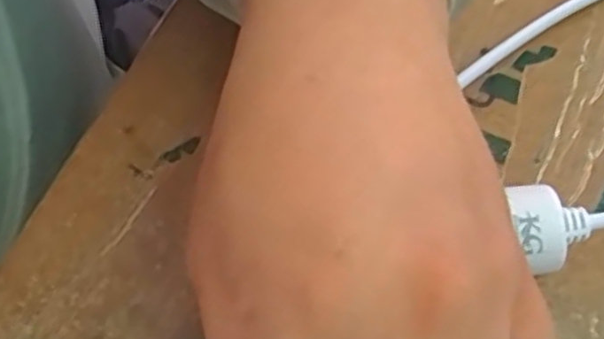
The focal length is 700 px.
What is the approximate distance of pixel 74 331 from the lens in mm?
227

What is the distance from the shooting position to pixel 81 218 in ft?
0.80

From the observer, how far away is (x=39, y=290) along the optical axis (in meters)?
0.23

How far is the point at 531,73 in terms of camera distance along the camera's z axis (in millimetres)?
262

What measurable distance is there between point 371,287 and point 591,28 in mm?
177

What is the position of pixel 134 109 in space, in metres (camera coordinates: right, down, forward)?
(-0.060, -0.021, 0.262)

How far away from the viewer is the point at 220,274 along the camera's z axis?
0.17 m

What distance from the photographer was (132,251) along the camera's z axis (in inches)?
9.38

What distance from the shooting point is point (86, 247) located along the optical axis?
0.789 ft

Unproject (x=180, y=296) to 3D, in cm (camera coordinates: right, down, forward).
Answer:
(-4.0, 4.2, 23.2)

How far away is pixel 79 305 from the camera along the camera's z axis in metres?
0.23

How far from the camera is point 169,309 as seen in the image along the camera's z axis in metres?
0.23

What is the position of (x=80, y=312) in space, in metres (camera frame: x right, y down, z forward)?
(-0.071, 0.047, 0.230)
